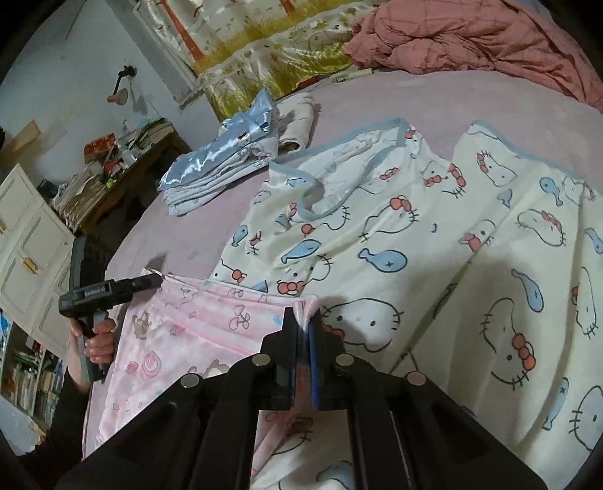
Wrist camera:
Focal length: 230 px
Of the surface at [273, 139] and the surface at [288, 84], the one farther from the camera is the surface at [288, 84].
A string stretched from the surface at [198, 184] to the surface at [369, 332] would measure 39.3 centimeters.
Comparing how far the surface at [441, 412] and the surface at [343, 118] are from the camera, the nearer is the surface at [441, 412].
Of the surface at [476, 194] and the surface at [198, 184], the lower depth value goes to the surface at [476, 194].
